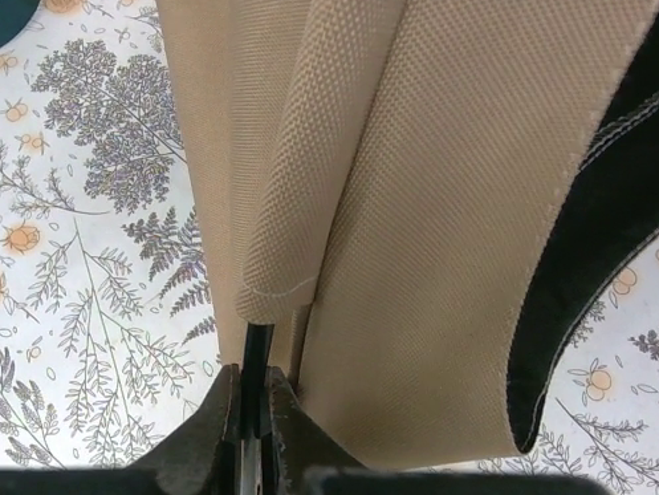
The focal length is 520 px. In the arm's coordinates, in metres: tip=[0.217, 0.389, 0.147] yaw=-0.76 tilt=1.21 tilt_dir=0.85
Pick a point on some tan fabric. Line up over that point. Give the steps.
Tan fabric: pixel (483, 109)
Where the gripper would land: (282, 434)
Gap right in the image ~ 0.052 m
Gap up in the image ~ 0.033 m
Image right, in the arm's axes = (cos(yaw), sin(yaw)) = (cos(-0.76), sin(-0.76)) = (0.725, -0.689)
Image up, in the arm's axes = (-sin(yaw), cos(yaw)) = (0.689, 0.725)
Move = gap right * image right + gap up * image up = 0.052 * (0.725, -0.689) + 0.033 * (0.689, 0.725) = (0.060, -0.012) m
Target = tip + move = (0.217, 0.389) + (0.060, -0.012) = (0.277, 0.377) m
Distance to move = sqrt(0.060**2 + (-0.012)**2) = 0.061 m
Already lined up (within 0.02 m)? 0.061 >= 0.02, so no
